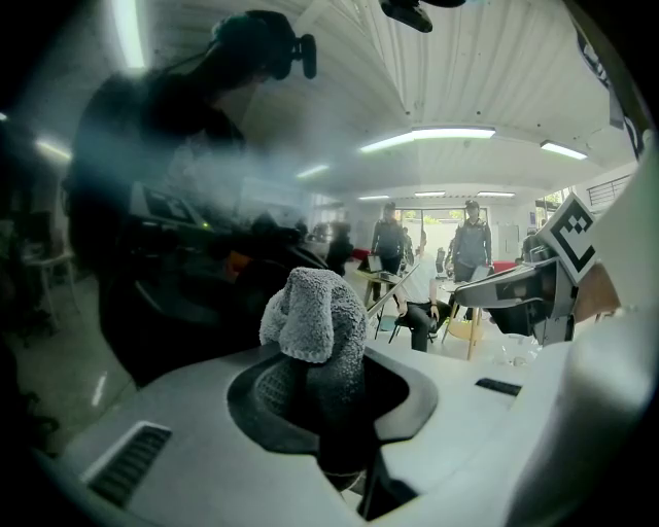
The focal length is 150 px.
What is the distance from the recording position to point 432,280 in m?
1.516

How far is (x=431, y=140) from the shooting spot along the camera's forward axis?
2076 millimetres

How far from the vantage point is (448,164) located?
263.0cm

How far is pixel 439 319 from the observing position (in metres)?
1.553

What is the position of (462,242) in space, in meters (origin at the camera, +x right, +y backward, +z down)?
(1.886, -1.808, -0.287)

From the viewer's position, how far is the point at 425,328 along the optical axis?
50.60 inches

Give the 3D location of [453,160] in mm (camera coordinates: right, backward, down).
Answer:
(2647, -2446, -2201)

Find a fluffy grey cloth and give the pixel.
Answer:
(315, 314)

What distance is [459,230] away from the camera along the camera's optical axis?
73.07 inches

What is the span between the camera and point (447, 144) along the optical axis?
2.070m

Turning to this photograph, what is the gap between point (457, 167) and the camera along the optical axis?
2.646m
